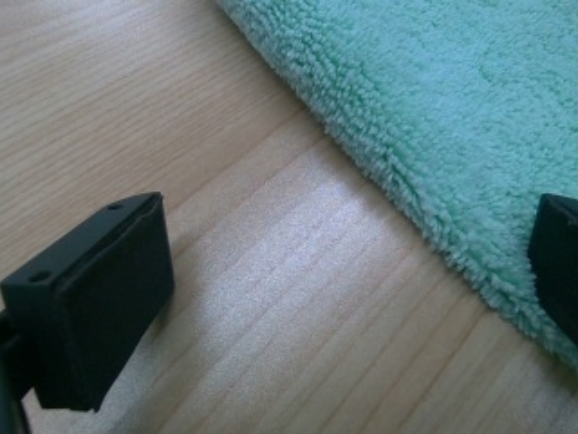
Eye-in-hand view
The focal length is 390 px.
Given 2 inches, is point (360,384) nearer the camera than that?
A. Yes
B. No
B
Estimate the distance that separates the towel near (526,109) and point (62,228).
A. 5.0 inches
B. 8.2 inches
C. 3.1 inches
A
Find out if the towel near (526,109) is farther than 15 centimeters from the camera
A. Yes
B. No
B
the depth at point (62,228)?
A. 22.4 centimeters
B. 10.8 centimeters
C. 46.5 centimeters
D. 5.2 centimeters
B
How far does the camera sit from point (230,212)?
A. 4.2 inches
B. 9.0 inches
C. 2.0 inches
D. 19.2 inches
A
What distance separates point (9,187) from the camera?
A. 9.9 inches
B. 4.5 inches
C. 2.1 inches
B
